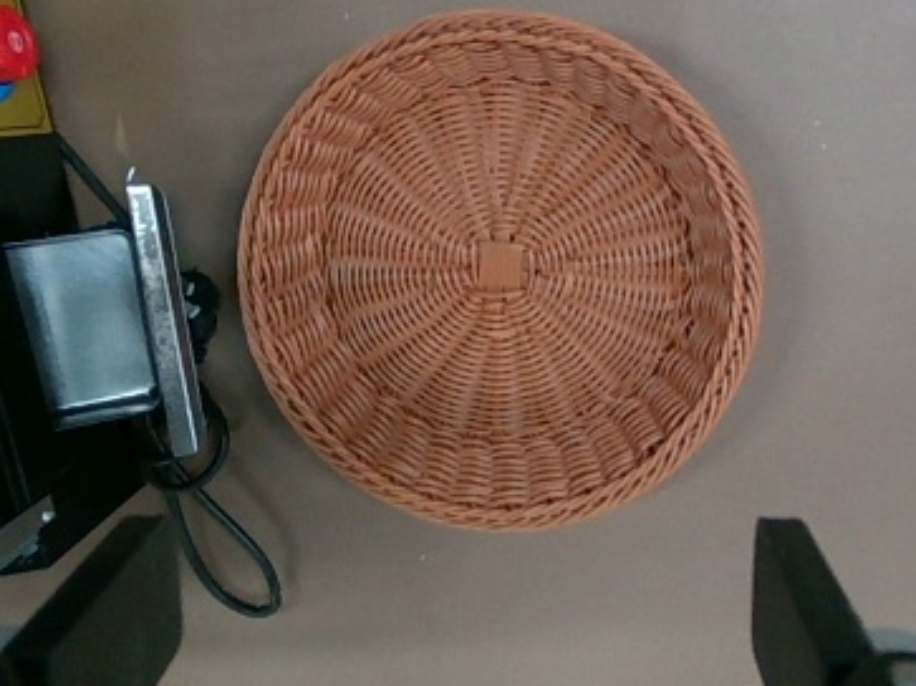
Prompt: What's the spacing between the jaw tips and the basket at (500, 268)? I need it in centimetres.
Response: 41.4 cm.

